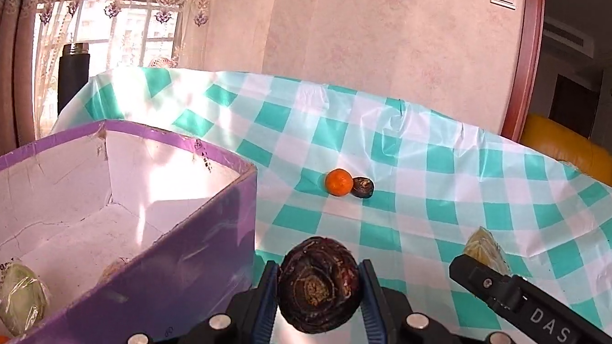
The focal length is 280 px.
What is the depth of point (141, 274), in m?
0.101
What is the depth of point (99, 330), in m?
0.079
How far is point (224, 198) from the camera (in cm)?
15.9
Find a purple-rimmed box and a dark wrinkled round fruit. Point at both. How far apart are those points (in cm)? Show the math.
Purple-rimmed box: pixel (84, 197), depth ≈ 26.1 cm
Dark wrinkled round fruit: pixel (320, 290), depth ≈ 10.2 cm
Difference across the image ≈ 29.9 cm
Depth difference = 26.1 - 10.2 = 15.9 cm
Total distance = √(difference across the image² + depth difference²) = √(29.9² + 15.9²) = 33.9 cm
